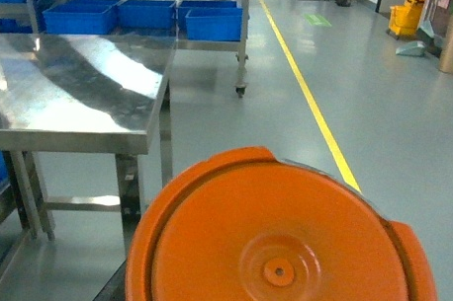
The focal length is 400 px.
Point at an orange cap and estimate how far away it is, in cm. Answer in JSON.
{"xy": [270, 279], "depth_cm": 6.6}
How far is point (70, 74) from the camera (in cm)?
87.6
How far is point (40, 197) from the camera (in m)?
1.426
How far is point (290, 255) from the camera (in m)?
0.067
